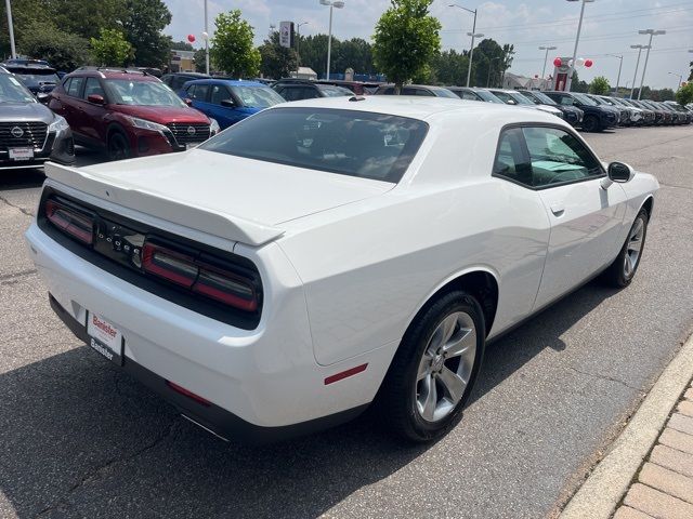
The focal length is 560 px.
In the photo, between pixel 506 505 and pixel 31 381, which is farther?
pixel 31 381

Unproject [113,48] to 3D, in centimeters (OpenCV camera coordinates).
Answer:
(-1283, -1164, 3080)

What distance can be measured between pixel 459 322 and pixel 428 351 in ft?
0.87

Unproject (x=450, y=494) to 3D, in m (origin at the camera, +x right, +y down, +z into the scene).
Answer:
(0.45, 1.02, 2.43)

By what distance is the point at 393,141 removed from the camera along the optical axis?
9.51ft

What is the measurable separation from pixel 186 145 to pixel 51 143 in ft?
6.60

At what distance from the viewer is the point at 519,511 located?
93.0 inches

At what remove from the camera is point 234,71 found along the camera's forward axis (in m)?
24.2

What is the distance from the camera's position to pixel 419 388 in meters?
2.64

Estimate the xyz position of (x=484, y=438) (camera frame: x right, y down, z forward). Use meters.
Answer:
(0.70, 0.91, 2.84)

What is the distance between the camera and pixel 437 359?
267 centimetres

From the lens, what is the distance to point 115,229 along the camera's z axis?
2.38 metres

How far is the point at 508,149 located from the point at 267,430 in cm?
209

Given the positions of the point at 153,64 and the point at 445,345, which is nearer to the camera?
the point at 445,345

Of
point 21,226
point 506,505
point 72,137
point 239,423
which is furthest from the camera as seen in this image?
point 72,137

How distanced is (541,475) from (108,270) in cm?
215

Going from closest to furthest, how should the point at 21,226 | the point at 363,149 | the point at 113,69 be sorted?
1. the point at 363,149
2. the point at 21,226
3. the point at 113,69

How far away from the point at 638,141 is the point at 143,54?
6103cm

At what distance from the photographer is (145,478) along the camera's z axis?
2.39 metres

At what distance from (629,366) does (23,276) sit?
4.59 metres

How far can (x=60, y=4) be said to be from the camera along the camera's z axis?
58375mm

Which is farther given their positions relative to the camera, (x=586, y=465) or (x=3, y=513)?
(x=586, y=465)

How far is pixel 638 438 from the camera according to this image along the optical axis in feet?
9.40
